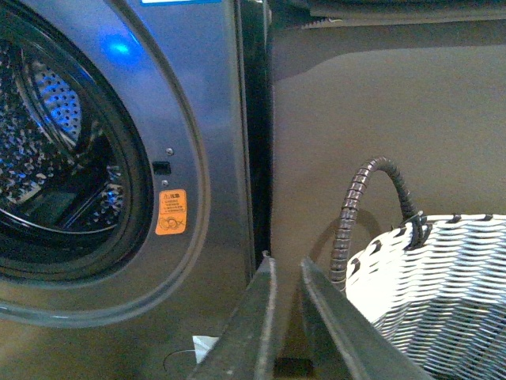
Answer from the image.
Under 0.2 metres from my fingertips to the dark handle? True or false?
True.
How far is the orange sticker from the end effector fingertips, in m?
The gap is 0.272 metres.
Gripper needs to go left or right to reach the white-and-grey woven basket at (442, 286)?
Confirmed: right.
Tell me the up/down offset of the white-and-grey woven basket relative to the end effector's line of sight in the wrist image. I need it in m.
Nudge it 0.196 metres down.
